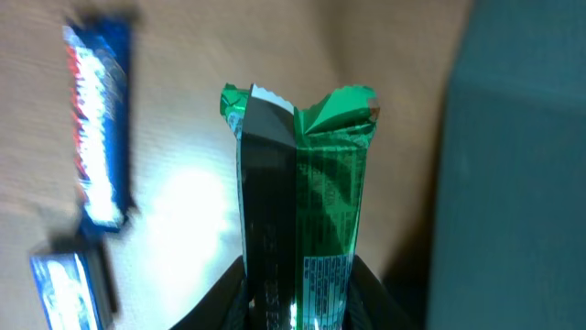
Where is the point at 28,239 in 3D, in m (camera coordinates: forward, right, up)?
(0.223, -0.202, -0.056)

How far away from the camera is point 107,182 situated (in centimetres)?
19.6

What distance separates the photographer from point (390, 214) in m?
0.23

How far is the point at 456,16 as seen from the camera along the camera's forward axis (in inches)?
7.46

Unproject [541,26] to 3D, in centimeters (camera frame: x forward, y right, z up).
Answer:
(19.3, 16.2, 9.2)

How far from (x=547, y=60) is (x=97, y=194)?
31.7cm

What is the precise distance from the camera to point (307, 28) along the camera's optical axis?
0.19m

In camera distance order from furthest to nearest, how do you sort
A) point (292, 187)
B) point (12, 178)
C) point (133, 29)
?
point (12, 178) > point (133, 29) > point (292, 187)

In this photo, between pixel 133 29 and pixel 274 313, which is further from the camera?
pixel 133 29

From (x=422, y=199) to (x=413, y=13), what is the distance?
131 mm

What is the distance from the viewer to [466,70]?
200 millimetres

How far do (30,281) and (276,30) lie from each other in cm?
27.0

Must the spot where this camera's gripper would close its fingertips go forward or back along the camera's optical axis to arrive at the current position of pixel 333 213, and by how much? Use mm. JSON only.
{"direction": "back", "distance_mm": 28}

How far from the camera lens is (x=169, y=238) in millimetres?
228

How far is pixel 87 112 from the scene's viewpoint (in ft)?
0.59

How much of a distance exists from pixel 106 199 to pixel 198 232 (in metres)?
0.07

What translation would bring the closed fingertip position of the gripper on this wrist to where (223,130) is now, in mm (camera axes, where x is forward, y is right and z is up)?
(110, -48, 58)

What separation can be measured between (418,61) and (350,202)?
6.55 inches

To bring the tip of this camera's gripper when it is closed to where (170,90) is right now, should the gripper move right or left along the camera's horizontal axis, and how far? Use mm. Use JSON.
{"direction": "left", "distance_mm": 81}

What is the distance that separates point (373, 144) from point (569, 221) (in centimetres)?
14.0

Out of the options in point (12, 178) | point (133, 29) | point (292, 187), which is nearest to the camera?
point (292, 187)

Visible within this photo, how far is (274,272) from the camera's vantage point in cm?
7.1

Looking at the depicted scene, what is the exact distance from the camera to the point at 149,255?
0.23 m

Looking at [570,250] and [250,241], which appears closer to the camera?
[250,241]

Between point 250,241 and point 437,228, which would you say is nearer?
point 250,241

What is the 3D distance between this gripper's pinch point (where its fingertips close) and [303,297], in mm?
24

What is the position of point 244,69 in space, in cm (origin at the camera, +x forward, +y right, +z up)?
(19.4, -3.4, 6.3)
